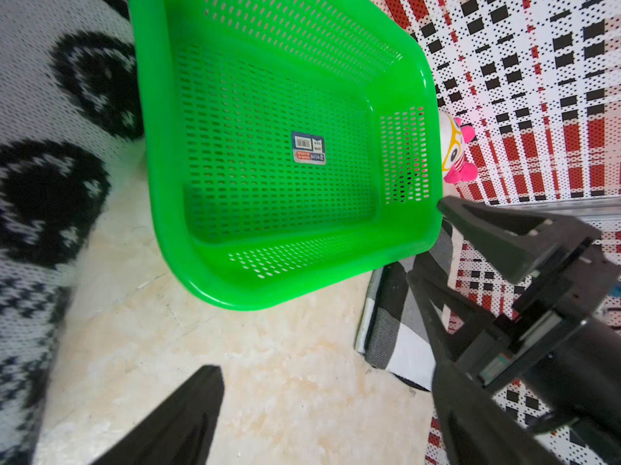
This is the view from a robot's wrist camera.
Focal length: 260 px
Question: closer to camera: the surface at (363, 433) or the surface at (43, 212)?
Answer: the surface at (43, 212)

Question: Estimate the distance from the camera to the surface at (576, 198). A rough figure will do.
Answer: 23 in

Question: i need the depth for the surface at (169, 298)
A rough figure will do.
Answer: 9 in

